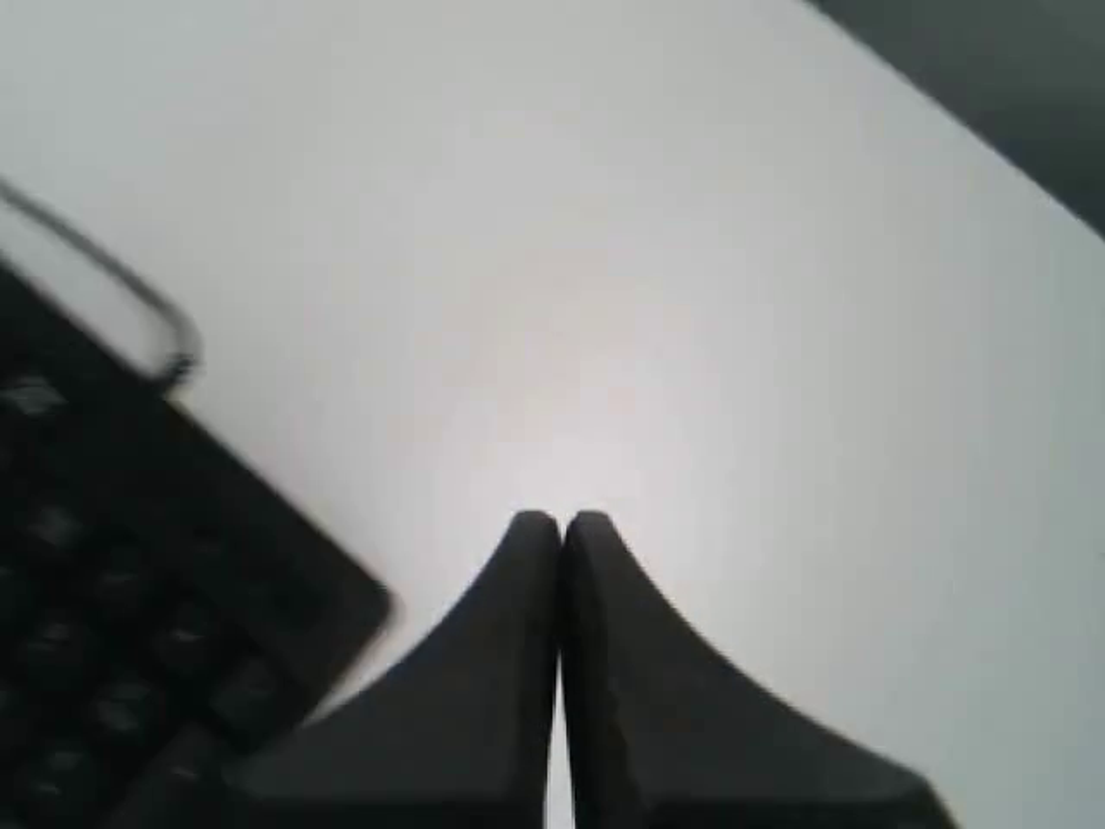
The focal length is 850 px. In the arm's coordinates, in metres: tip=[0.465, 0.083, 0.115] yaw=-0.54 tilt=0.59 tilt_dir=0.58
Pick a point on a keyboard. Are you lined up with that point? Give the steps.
Keyboard: at (182, 617)
Going straight down, the gripper lands at: (419, 568)
Offset right in the picture ≈ -0.058 m
Offset up in the picture ≈ -0.009 m
Picture right, in the arm's axes = (cos(yaw), sin(yaw)) = (cos(-0.54), sin(-0.54)) = (0.858, -0.514)
Picture up, in the arm's axes = (-sin(yaw), cos(yaw)) = (0.514, 0.858)
Move = offset right * picture right + offset up * picture up = -0.058 * (0.858, -0.514) + (-0.009) * (0.514, 0.858) = (-0.054, 0.022) m
New position = tip + move = (0.465, 0.083) + (-0.054, 0.022) = (0.411, 0.105) m
Length of the move = sqrt((-0.054)^2 + 0.022^2) = 0.058 m
Lined up (within 0.02 m)? 0.058 >= 0.02, so no
